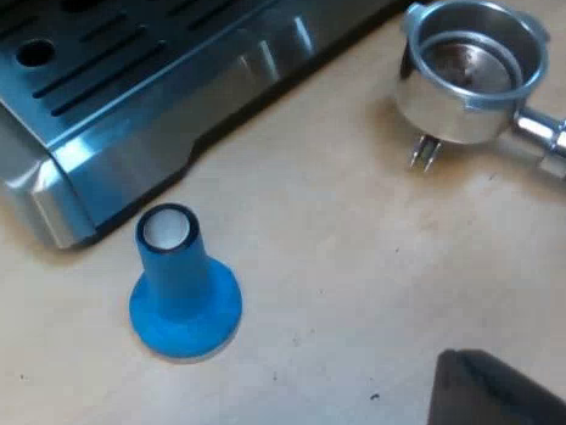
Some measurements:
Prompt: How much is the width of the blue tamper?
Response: 4.5 cm

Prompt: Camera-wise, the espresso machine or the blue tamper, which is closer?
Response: the blue tamper

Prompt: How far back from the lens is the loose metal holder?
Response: 34.1 cm

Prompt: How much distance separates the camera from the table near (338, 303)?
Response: 33.3 cm

